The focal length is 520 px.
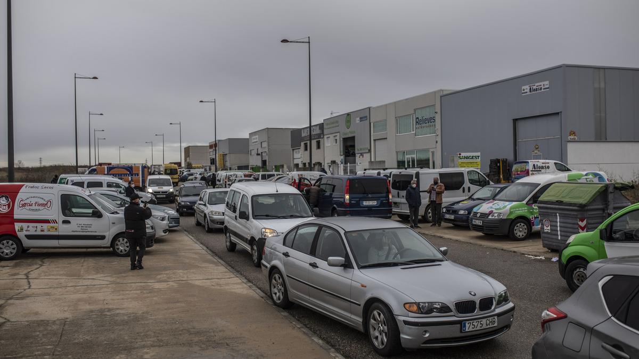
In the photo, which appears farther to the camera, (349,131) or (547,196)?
(349,131)

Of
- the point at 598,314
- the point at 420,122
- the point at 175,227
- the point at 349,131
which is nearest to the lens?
the point at 598,314

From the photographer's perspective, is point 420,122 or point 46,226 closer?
point 46,226

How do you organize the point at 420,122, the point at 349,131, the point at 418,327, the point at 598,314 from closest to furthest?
the point at 598,314, the point at 418,327, the point at 420,122, the point at 349,131

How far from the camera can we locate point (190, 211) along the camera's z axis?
1025 inches

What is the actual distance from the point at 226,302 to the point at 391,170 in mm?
15082

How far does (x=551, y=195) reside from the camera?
477 inches

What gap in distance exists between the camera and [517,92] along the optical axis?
108ft

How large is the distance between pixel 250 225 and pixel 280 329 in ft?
16.9

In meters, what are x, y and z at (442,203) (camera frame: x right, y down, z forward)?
(4.89, 0.95, 20.66)

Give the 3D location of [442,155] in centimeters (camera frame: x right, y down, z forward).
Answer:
(954, -185, 4031)

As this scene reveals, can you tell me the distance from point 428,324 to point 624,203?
9.43 m

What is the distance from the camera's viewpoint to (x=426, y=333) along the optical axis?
5.32 m

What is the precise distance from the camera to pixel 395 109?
45750 millimetres

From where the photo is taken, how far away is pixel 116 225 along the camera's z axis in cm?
1310

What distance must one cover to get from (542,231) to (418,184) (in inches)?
321

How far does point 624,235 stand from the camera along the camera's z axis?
7598 mm

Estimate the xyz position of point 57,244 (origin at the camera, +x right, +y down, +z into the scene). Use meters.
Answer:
(-6.42, 1.60, 12.76)

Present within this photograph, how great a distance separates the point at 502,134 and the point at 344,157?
22764mm

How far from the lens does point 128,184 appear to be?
1146 inches

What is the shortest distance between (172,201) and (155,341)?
30.9 metres

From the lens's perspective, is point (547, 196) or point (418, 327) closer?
point (418, 327)

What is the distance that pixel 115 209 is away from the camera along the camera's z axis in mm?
13914
